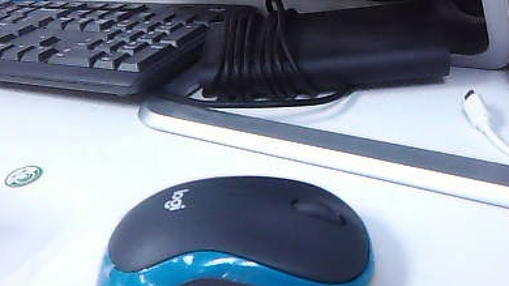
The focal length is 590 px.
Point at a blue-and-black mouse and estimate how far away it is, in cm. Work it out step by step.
Position in the image: (270, 247)
Opposite edges: (104, 258), (369, 245)
Span in the image = sqrt((369 - 104)^2 + (258 - 245)^2) = 265 px
True span: about 9.1 cm
Depth = focal length * true span / span in the image = 590 * 9.1 / 265 = 20.3 cm
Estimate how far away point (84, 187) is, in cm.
29.1
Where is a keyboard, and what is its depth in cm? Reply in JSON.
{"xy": [123, 48], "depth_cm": 38.0}
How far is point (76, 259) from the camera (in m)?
0.243
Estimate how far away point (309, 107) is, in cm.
33.8
